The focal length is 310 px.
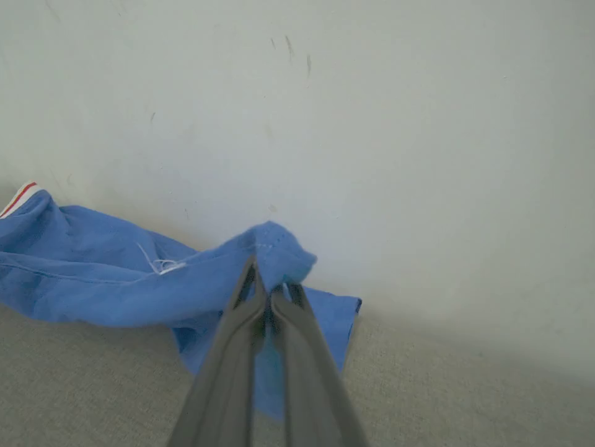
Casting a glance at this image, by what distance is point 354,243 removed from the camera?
346mm

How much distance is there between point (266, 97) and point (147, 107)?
0.153 m

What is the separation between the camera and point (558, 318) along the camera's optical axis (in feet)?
1.064

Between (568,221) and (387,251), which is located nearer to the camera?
(568,221)

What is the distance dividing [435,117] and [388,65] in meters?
0.054

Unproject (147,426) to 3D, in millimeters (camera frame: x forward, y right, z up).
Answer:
(190, -98, -134)

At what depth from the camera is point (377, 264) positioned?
1.161 feet

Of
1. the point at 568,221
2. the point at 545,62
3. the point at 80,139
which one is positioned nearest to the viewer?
the point at 545,62

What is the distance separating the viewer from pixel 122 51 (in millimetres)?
312

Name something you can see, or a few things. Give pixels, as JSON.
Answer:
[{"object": "garment", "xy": [80, 274]}]

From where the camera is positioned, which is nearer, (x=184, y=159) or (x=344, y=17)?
(x=344, y=17)

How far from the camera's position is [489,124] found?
0.240m

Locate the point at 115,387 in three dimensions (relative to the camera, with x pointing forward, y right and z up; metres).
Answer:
(0.207, -0.131, -0.118)

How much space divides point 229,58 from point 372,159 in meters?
0.164

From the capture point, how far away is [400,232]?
0.318 m

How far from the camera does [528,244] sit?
0.286 m

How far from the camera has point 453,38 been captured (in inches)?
8.66

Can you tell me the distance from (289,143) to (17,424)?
30.0 centimetres
